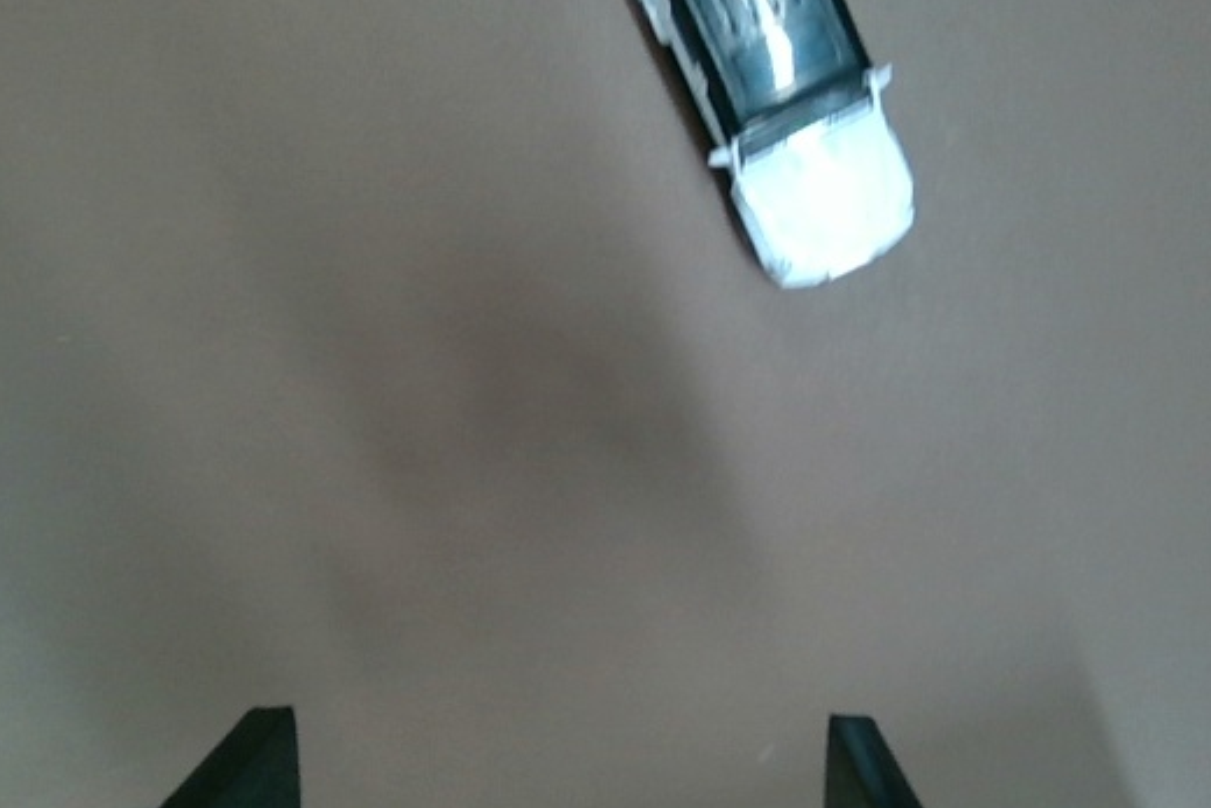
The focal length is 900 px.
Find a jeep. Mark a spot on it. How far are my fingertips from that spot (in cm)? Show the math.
Where the fingertips would meet: pixel (570, 737), depth ≈ 16.4 cm
Jeep: pixel (776, 68), depth ≈ 25.7 cm
Forward = object depth − fingertip depth = 25.7 − 16.4 = 9.3 cm
Right of the fingertips ≈ 5.3 cm
Down from the fingertips ≈ -15.7 cm
Straight-line distance = √(forward² + right² + down²) = √(9.3² + 5.3² + (-15.7)²) = 19.0 cm
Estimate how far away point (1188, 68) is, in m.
0.286
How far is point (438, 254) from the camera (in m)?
0.307
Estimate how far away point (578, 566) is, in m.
0.332
